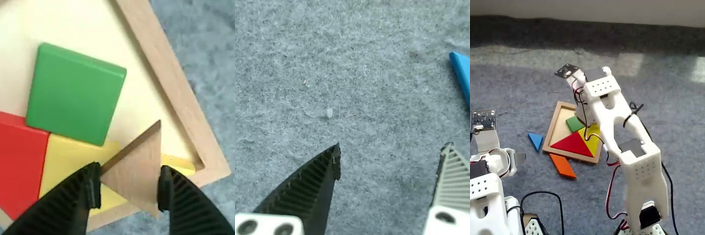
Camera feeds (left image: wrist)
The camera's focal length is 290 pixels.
The green square at pixel (x=76, y=94) is roughly 35 millimetres across.
From the viewpoint of this photo, the green square at pixel (x=76, y=94) is 117 millimetres away.
Of the square wooden tray at pixel (x=170, y=74) and the yellow triangle at pixel (x=65, y=167), the one with the larger depth is the yellow triangle.
